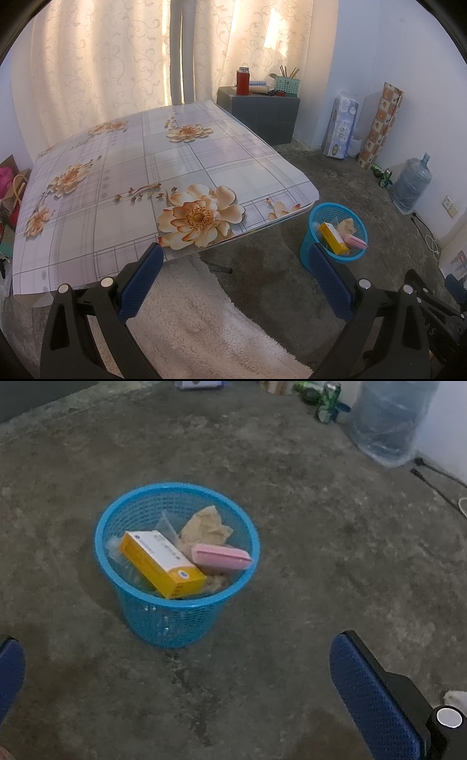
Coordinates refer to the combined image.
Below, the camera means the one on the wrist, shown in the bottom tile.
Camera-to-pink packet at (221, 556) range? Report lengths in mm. Approximately 540 mm
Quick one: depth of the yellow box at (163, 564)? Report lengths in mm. Approximately 499 mm
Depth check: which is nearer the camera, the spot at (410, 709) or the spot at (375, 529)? The spot at (410, 709)
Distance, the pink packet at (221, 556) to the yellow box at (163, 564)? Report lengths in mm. Approximately 87 mm
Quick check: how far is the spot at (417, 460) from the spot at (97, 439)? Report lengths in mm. Approximately 1141 mm
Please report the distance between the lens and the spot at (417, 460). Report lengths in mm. Approximately 1296 mm
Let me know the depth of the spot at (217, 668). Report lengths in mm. Approximately 677 mm
